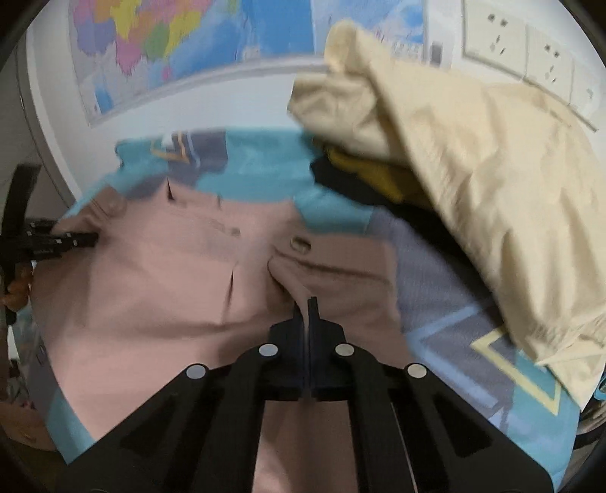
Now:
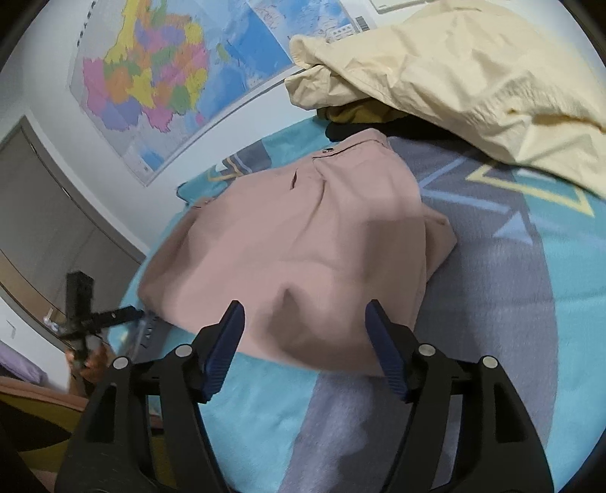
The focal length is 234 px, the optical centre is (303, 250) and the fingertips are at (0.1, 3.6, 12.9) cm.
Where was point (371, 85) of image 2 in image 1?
[434, 167]
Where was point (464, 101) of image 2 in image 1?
[550, 309]
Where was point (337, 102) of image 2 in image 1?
[357, 149]
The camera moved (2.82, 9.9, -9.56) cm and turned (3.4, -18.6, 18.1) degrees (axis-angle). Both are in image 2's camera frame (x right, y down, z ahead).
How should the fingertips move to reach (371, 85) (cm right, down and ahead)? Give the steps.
Match in image 1: (434, 167)
Lens distortion: significant, but it mostly cancels in the depth
With the camera's turn undone = (434, 167) rotated by (-3.4, 18.6, -18.1) degrees = (510, 105)
Disparity in x = 510 − 371 = 139 px
Pixels from centre = 510 − 303 = 207 px
Depth = (focal length × move right − pixels from centre × move ahead) ÷ disparity = (234 × 2.82 − 207 × (-9.56)) ÷ 139 = (659.88 − (-1978.92)) ÷ 139 = 2638.8 ÷ 139 = 19.0 cm
Right of the camera ≈ 7.0 cm
Down from the camera ≈ -16.9 cm
From the fingertips = (right, down, depth) − fingertips = (7.0, -16.9, 19.0) − (0.1, 3.6, 12.9) = (6.9, -20.5, 6.1) cm
Is that point where the fingertips would close? no
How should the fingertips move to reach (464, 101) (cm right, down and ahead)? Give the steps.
Match in image 1: (550, 309)
Lens distortion: too large to triangulate
Depth by eye ≈ 11.8 cm
Right of the camera ≈ 12.1 cm
Down from the camera ≈ -11.2 cm
From the fingertips = (right, down, depth) − fingertips = (12.1, -11.2, 11.8) − (0.1, 3.6, 12.9) = (12.0, -14.8, -1.1) cm
Is that point where the fingertips would close? no
